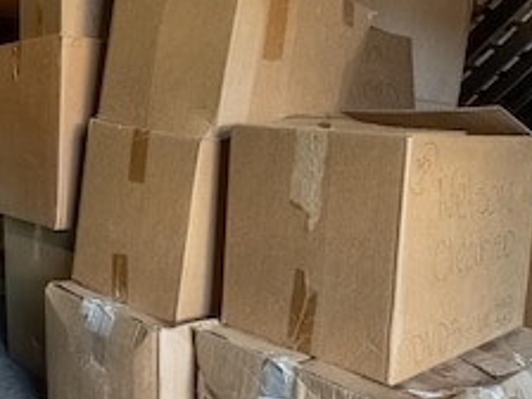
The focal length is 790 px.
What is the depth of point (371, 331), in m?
1.354
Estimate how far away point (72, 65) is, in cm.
196.0
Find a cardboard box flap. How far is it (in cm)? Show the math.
Pixel: (447, 119)
Edges: (347, 115), (530, 129)
Apparent size = √((530 − 347)² + (129 − 115)²) = 184 px
Actual size ≈ 34.7 cm
Distance from the camera = focal length × actual size / apparent size = 790 × 34.7 / 184 = 149.0 cm
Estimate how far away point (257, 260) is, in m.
1.530
